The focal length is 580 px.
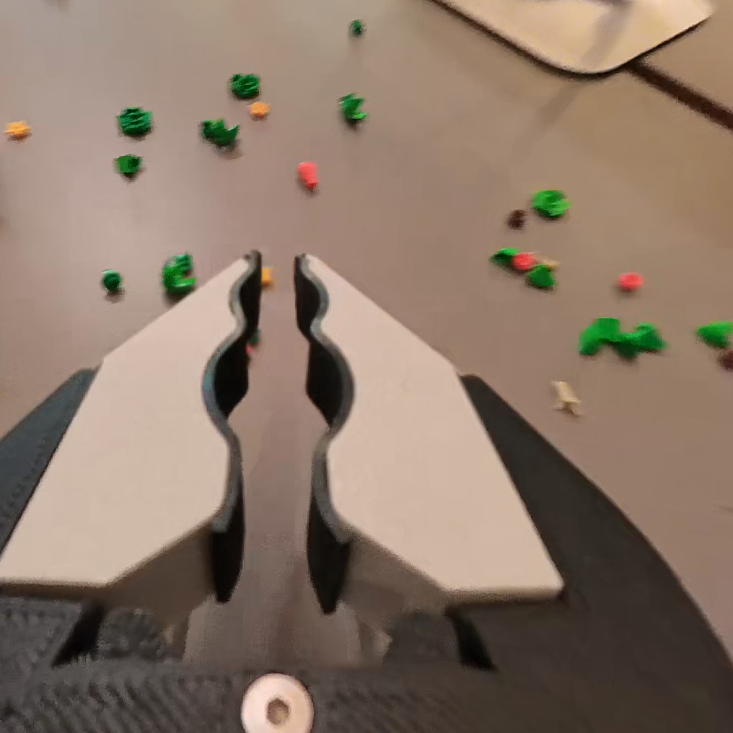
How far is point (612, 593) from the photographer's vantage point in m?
0.071

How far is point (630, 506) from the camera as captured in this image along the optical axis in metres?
0.210

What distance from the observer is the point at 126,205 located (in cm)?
23.2

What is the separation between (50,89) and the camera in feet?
0.854

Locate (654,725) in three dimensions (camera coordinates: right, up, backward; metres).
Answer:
(0.025, -0.032, -0.061)

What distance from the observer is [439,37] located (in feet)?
1.134

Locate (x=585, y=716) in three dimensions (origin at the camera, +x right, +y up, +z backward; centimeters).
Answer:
(1.8, -2.9, -5.6)

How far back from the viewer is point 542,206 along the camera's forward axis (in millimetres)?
274

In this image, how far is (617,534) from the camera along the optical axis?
7.7 cm

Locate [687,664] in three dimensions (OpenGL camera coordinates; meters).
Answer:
(0.030, -0.028, -0.066)

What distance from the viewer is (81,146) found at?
0.802 ft

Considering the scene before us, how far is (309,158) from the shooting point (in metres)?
0.268
